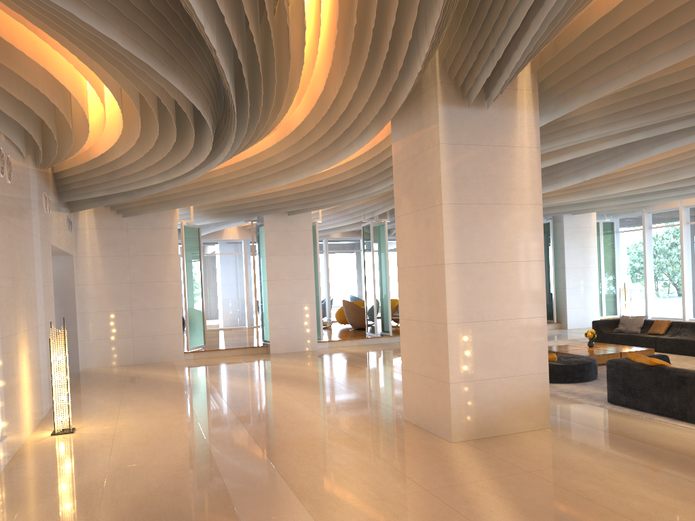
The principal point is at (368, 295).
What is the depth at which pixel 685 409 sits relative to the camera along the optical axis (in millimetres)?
6640

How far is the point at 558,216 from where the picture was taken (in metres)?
18.7

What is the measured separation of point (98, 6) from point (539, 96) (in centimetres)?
480

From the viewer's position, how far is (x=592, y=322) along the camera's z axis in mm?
14093

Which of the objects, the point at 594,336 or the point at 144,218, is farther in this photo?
the point at 144,218

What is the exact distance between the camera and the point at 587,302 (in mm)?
18763

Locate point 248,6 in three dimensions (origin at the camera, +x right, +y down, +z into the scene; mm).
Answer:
(-873, -2096, 4367)

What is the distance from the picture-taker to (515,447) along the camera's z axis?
604cm

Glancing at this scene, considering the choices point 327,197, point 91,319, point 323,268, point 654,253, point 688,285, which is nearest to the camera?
point 327,197

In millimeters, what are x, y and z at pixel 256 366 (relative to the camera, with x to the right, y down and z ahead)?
(-2410, 1546, 13017)

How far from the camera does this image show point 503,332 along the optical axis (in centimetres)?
652

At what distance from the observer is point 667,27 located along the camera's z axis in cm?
496

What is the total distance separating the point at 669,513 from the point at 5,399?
249 inches

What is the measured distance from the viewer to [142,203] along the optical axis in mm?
13444

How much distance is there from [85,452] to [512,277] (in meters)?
5.04

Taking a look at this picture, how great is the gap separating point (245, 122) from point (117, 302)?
28.4 feet

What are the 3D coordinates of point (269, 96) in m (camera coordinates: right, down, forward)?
(-1.15, -2.32, 7.02)

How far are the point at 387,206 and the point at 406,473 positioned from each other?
34.7 ft

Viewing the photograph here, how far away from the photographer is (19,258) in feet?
24.4

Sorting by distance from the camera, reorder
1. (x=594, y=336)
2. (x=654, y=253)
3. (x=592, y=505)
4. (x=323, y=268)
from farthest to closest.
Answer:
(x=323, y=268), (x=654, y=253), (x=594, y=336), (x=592, y=505)

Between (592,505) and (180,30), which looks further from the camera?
(180,30)

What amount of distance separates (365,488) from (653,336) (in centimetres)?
969

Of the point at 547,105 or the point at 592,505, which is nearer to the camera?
the point at 592,505
